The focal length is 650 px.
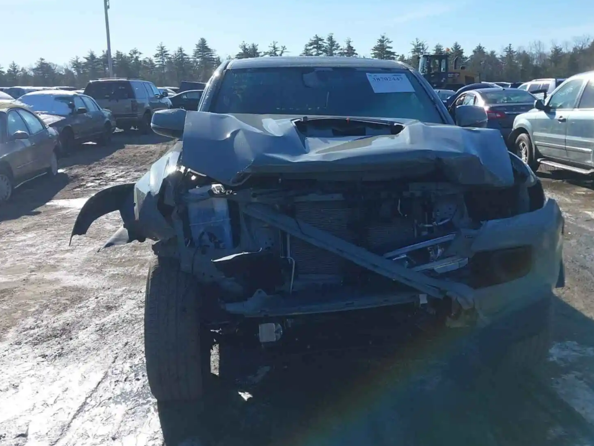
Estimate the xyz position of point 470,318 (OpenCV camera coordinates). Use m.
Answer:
(0.84, 0.46, 3.14)

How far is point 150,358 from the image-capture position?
339cm

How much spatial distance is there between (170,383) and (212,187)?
3.39 feet

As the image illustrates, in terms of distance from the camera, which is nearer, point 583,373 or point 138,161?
point 583,373

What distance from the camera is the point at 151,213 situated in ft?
11.1

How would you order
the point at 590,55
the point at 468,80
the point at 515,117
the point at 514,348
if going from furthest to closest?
the point at 590,55 → the point at 468,80 → the point at 515,117 → the point at 514,348

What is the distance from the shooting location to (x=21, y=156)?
10.6m

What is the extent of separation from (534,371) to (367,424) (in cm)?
118

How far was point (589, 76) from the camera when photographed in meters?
9.89

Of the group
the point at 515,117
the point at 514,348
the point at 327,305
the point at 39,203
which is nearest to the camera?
the point at 327,305

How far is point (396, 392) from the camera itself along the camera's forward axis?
3.79 meters

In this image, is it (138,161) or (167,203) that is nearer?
(167,203)

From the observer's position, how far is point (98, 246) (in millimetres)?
7339

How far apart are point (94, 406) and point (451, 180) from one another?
7.65ft

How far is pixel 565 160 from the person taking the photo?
10280 millimetres

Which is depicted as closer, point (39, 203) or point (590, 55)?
point (39, 203)

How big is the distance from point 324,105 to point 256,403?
223 cm

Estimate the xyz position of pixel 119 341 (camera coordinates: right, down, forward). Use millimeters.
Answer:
(-1230, 820, 4645)

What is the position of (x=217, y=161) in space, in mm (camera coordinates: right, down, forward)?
(-399, -311, 3324)

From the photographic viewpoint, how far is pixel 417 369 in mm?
4072

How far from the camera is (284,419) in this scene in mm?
3532

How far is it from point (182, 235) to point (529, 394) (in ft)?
6.95

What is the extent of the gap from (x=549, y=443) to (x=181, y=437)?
6.01 ft
